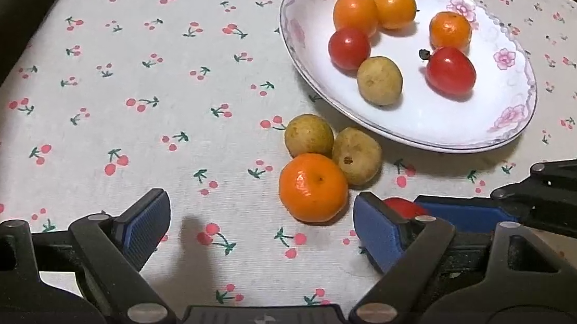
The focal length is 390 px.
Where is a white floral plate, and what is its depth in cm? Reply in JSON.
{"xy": [431, 121], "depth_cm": 22.7}
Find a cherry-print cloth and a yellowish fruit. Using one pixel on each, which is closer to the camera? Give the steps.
Cherry-print cloth: at (156, 75), depth ≈ 24.0 cm
Yellowish fruit: at (307, 133), depth ≈ 19.8 cm
Compare the depths: 19.8 < 24.0
Answer: yellowish fruit
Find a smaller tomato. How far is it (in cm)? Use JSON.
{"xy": [350, 49], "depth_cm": 23.2}
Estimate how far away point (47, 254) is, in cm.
8.1
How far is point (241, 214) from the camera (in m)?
0.188
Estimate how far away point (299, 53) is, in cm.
22.7
